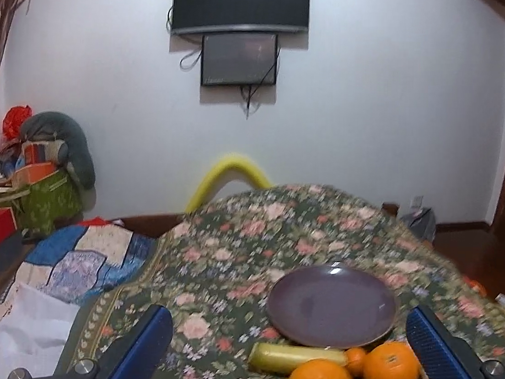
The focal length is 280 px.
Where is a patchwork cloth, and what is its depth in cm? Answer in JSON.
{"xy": [83, 262], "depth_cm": 74.4}
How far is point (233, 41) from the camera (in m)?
1.19
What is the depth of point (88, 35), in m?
1.03
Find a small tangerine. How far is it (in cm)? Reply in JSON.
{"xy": [356, 360], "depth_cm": 28.9}
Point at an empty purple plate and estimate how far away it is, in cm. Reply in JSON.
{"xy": [331, 307], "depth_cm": 41.1}
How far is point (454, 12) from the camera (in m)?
1.29
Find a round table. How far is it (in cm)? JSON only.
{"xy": [244, 243], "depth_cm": 65.7}
